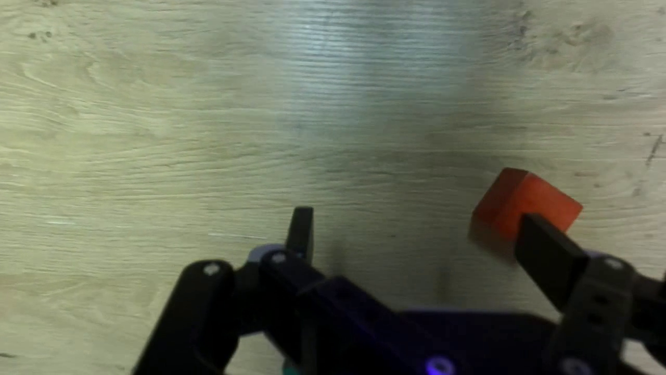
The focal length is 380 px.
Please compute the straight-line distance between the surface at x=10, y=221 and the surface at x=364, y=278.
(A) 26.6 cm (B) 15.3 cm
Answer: (A) 26.6 cm
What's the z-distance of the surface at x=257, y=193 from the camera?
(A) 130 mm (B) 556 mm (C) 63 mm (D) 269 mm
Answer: (D) 269 mm
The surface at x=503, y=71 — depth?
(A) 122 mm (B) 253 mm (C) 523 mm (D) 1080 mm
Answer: (B) 253 mm
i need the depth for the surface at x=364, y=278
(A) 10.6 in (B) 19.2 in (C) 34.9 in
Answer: (A) 10.6 in
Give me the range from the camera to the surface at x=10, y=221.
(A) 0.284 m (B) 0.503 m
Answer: (A) 0.284 m
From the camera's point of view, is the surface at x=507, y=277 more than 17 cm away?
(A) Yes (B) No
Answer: (A) Yes
